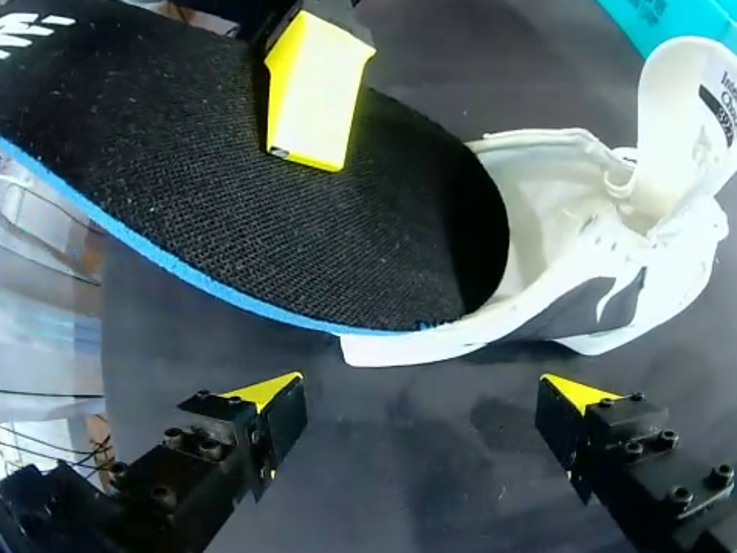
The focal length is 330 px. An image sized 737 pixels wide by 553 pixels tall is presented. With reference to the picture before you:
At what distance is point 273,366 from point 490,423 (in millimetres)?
149

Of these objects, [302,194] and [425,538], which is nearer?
[302,194]

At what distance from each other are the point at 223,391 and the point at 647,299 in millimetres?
280

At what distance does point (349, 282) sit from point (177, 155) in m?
0.047

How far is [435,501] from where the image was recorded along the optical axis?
0.576 feet

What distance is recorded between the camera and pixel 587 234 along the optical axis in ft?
0.291

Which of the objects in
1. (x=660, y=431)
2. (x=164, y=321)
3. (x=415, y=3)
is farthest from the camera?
(x=415, y=3)

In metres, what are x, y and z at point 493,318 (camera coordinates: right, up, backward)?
(0.043, -0.015, -0.107)

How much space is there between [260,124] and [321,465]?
205 millimetres

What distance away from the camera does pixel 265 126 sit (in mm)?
71

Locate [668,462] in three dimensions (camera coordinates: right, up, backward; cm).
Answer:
(6.0, -4.1, -3.7)

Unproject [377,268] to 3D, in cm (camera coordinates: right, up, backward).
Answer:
(0.2, 0.2, -8.2)

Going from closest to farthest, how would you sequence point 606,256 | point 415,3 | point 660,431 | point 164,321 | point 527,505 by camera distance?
point 660,431 < point 606,256 < point 527,505 < point 164,321 < point 415,3

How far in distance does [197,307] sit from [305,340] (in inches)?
3.88

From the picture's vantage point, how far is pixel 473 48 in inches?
9.89

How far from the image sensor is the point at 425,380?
19.5 centimetres

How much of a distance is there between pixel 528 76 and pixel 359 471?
355 millimetres

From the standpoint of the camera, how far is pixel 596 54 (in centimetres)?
23.0

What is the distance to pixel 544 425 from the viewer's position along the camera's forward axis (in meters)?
0.091

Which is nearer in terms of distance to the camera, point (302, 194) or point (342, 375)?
point (302, 194)

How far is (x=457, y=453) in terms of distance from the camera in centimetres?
18.1

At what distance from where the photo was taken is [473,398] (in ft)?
0.615

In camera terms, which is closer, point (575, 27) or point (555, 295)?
point (555, 295)
